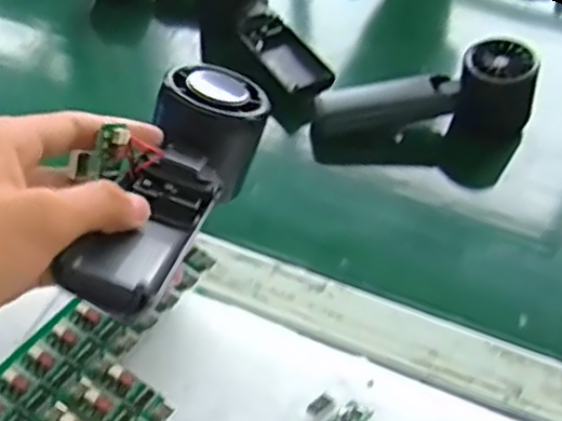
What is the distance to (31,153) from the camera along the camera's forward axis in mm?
287

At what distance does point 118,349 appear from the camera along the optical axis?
36.7 centimetres

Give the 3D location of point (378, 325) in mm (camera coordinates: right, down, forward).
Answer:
(59, 69, 435)

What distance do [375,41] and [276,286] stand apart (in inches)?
32.04

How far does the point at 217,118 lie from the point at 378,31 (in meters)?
0.887

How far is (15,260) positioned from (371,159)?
357 mm

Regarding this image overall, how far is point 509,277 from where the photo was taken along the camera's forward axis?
1.514ft

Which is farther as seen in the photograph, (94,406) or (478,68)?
(478,68)

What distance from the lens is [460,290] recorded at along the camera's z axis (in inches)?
18.74

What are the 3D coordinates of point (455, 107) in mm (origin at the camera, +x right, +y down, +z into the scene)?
(132, -78, 546)

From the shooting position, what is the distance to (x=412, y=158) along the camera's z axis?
56.3cm

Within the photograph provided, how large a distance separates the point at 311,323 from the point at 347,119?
0.176 meters

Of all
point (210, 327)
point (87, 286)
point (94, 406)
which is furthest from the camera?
point (210, 327)

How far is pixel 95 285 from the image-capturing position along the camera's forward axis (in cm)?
26.9

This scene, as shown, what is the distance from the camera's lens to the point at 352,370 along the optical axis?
1.250 feet

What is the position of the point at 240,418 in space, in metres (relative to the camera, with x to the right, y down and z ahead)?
(-0.020, 0.102, 0.358)

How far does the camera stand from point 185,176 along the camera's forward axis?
1.109ft

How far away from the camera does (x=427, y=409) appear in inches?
14.57

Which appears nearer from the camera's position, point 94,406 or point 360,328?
point 94,406

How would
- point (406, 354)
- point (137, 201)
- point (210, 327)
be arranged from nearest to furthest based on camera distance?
point (137, 201), point (210, 327), point (406, 354)

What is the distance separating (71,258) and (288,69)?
0.352m

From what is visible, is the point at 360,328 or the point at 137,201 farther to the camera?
the point at 360,328
